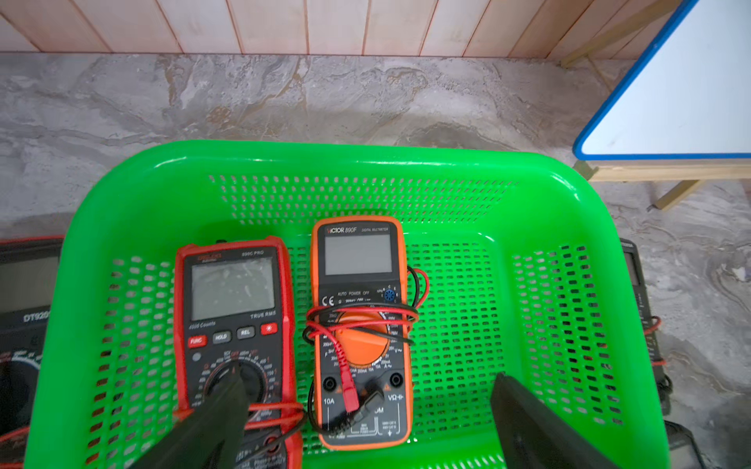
In the photo, the green basket at (548, 251) is found to the right of the gripper.
Looking down the gripper's axis, the fingertips are behind the orange multimeter at (360, 325) by eight centimetres.
The side offset from the fingertips to the red multimeter at (234, 308) works out to ten centimetres to the left.
From the viewpoint of this photo, the green basket at (548, 251) is twenty-four centimetres away.
Moving straight along its axis, the tool tip reaches the level of the red multimeter at (234, 308) after eight centimetres.
